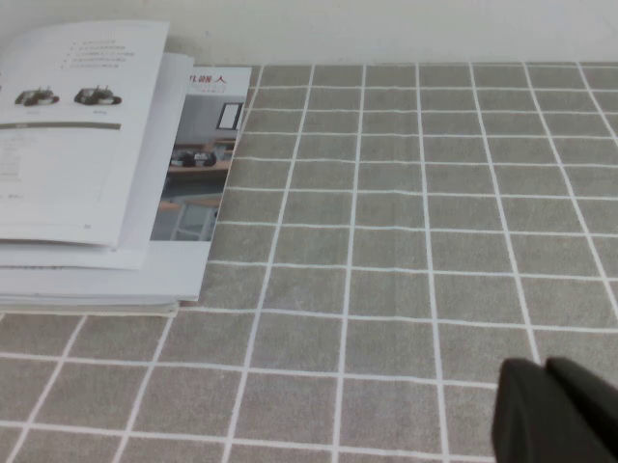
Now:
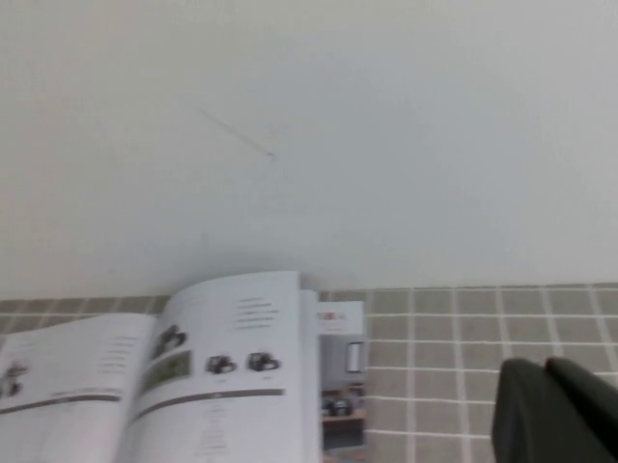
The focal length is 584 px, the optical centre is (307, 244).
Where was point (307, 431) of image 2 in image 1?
[145, 172]
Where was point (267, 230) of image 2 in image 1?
out of view
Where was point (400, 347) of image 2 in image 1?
[291, 116]
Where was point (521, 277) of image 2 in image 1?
[448, 53]
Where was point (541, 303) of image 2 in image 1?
[468, 77]
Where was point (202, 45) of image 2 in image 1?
out of view
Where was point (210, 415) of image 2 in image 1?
[9, 145]
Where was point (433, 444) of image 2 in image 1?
[314, 200]
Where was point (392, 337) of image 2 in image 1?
[282, 105]
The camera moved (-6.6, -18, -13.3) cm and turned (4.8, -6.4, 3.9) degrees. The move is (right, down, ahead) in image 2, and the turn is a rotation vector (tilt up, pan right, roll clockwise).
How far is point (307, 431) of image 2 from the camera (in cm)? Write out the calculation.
Match in image 1: (145, 172)
Lens distortion: small
Without the rotation = (145, 172) rotated by (-4.8, 6.4, -3.9) degrees = (211, 231)
Shift in y = 231 - 431 = -200 px
Pixels from centre = 231 - 244 = -13 px
Depth = (focal length * move down - pixels from centre * move ahead) / shift = (584 * (-18) - (-13) * (-13.3)) / (-200) = (-10512 - 172.9) / (-200) = -10684.9 / (-200) = 53.4 cm
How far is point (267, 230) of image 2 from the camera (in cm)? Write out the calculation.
Match in image 1: out of view, so can't triangulate
Estimated depth ≈ 67.5 cm
